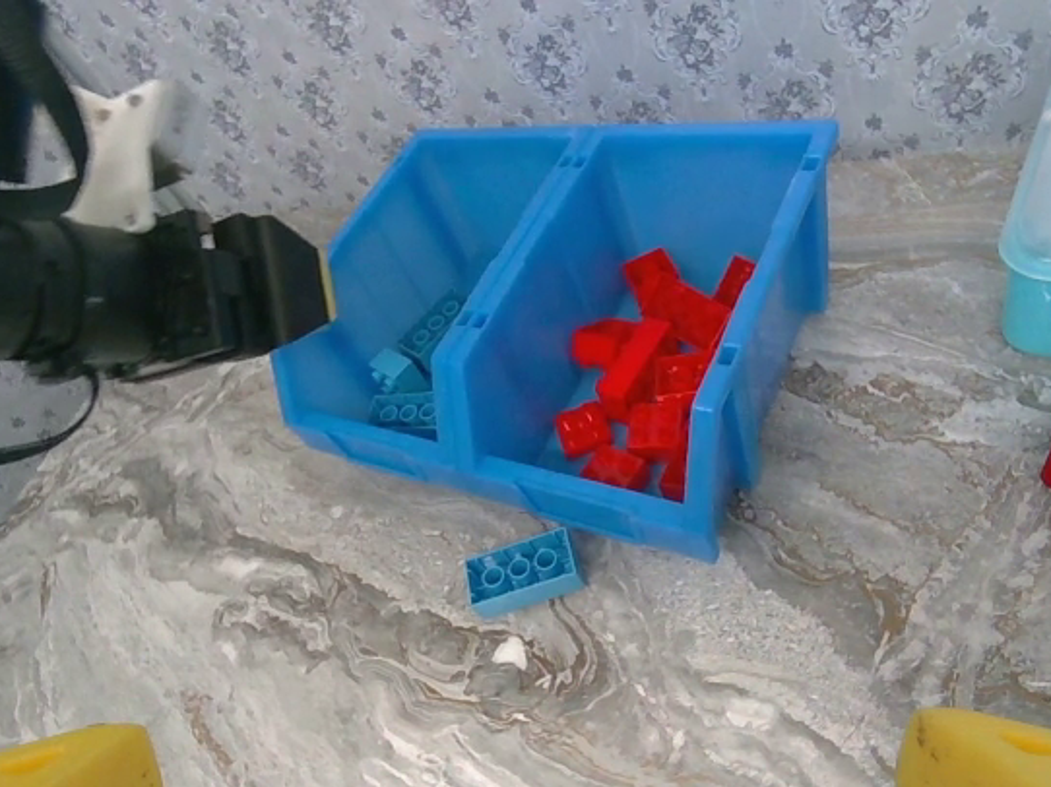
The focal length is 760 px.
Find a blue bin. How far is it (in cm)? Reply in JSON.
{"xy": [524, 221], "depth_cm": 45.8}
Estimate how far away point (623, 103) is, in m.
0.593
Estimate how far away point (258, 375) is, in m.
0.657
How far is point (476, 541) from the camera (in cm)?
48.0
